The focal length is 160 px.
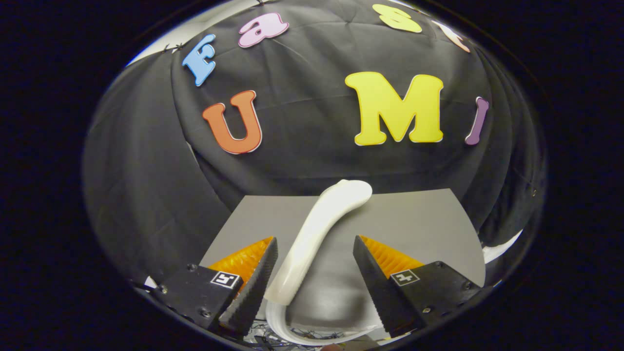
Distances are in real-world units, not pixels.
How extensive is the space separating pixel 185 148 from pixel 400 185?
1.09m

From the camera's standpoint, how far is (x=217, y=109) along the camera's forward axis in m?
0.54

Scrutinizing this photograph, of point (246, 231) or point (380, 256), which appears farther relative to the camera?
point (246, 231)

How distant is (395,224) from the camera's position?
22.7 cm

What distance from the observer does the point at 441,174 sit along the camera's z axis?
21.28 inches

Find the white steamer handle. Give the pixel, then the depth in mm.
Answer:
[312, 234], 180 mm

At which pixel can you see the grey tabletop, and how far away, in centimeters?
(419, 219), 21.9 centimeters

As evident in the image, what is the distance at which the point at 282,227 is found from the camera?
26.5 centimetres

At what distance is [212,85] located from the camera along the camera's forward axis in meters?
0.46

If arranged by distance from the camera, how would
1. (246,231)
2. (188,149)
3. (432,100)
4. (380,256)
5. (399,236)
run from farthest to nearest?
1. (188,149)
2. (432,100)
3. (246,231)
4. (399,236)
5. (380,256)

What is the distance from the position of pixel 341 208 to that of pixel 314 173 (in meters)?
0.47

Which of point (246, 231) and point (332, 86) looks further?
point (332, 86)

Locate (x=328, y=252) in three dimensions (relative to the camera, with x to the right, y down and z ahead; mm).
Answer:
(17, 125, 205)

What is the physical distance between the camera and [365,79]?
39.4cm

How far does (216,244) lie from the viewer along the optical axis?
23.4 centimetres

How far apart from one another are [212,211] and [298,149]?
666mm

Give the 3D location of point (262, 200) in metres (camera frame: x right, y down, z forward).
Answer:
(-0.127, 0.061, 0.347)

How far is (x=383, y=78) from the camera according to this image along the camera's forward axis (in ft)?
1.23

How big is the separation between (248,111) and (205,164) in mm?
463
